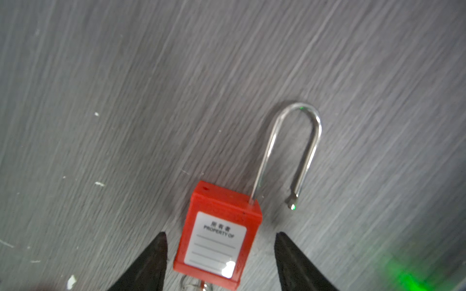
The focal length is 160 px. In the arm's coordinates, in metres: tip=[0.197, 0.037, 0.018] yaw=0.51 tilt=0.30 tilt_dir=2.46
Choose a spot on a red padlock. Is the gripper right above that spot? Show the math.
Red padlock: pixel (216, 242)
Where the gripper would land: (220, 239)
Offset right in the picture ≈ -0.002 m
Offset up in the picture ≈ 0.003 m
Picture right, in the arm's axes = (cos(yaw), sin(yaw)) = (cos(0.51), sin(0.51)) = (0.873, 0.488)
Picture up, in the arm's axes = (-sin(yaw), cos(yaw)) = (-0.488, 0.873)
Move = offset right × picture right + offset up × picture up = -0.002 × (0.873, 0.488) + 0.003 × (-0.488, 0.873) = (-0.003, 0.002) m
Goal = tip + move = (0.197, 0.037) + (-0.003, 0.002) = (0.194, 0.039) m
Length of the move = √((-0.003)² + 0.002²) = 0.004 m
Lined up (within 0.02 m)? 0.004 < 0.02, so yes
